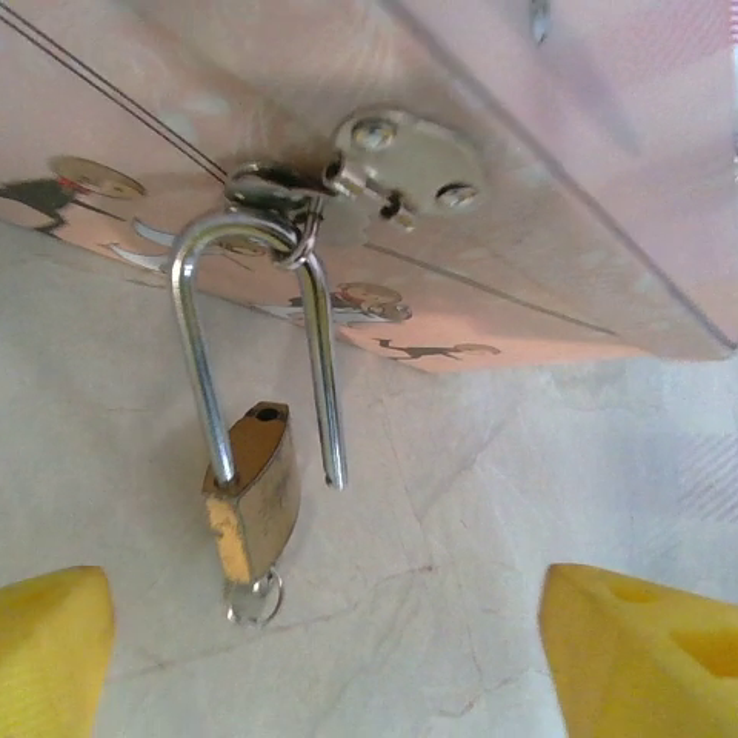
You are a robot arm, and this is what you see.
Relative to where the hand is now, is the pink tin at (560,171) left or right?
Compared with the jaws, the pink tin at (560,171) is off to the right.
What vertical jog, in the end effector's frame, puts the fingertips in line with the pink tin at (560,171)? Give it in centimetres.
The TCP, moving up or down in the end effector's frame to center on the pink tin at (560,171), needs to go 6.2 centimetres up.
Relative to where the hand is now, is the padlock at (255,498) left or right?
Compared with the jaws, the padlock at (255,498) is off to the left.
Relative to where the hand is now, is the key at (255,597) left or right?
Compared with the jaws, the key at (255,597) is off to the left.
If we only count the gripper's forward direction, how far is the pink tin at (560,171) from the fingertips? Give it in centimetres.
The fingertips would draw level with the pink tin at (560,171) after a forward move of 1.3 centimetres.
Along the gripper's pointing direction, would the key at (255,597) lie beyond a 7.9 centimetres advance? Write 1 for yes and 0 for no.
0
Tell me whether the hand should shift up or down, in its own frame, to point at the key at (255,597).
To aim directly at the key at (255,597), the end effector must shift, in its own frame, down.
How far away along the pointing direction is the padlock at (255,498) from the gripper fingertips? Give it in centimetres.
The forward offset of the padlock at (255,498) from the gripper's fingertips along the gripper's axis is 2.8 centimetres.
